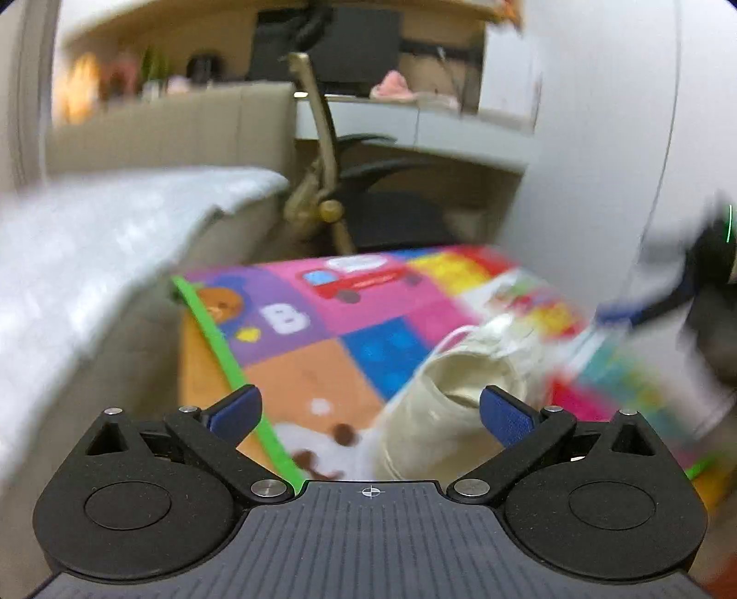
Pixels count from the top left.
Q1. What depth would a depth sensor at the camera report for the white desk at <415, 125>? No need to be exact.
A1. 110 centimetres

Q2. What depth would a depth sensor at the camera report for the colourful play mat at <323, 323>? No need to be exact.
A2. 33 centimetres

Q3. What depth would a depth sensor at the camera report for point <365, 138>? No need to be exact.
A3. 109 centimetres

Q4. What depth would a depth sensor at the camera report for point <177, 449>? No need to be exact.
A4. 8 centimetres

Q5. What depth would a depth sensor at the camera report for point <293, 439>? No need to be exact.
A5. 23 centimetres

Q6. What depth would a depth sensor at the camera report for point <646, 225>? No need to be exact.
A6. 55 centimetres

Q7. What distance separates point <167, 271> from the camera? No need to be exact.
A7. 50 centimetres

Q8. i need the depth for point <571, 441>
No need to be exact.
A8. 8 centimetres

